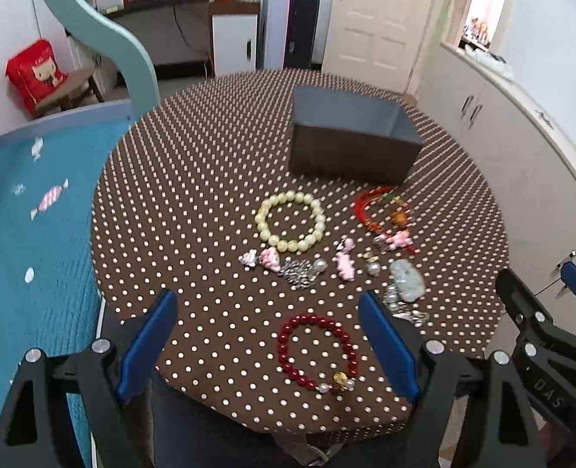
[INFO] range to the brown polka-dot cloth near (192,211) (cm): 24.6
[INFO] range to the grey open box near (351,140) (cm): 24.5
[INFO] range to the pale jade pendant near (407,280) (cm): 22.0
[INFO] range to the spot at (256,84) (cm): 40.9
